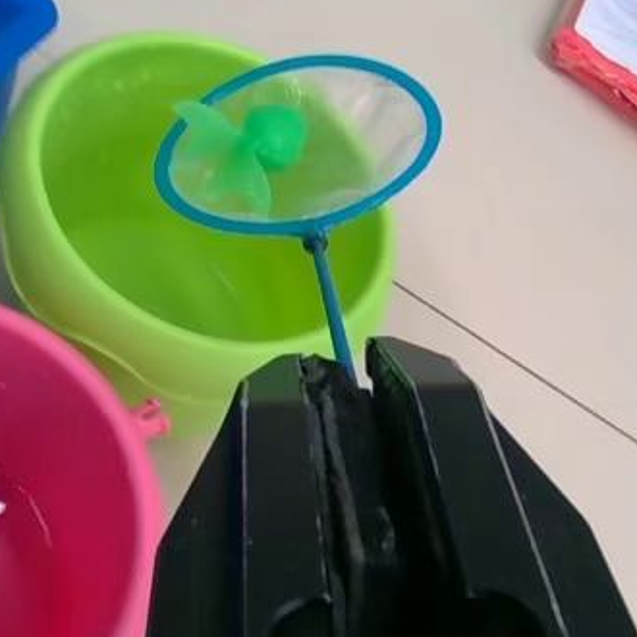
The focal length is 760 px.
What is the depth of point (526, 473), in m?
0.066
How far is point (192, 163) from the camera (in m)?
0.192
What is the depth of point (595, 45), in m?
0.443
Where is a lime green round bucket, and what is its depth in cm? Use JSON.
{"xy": [178, 305], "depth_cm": 27.0}
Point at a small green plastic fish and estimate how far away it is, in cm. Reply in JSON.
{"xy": [269, 145], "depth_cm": 19.4}
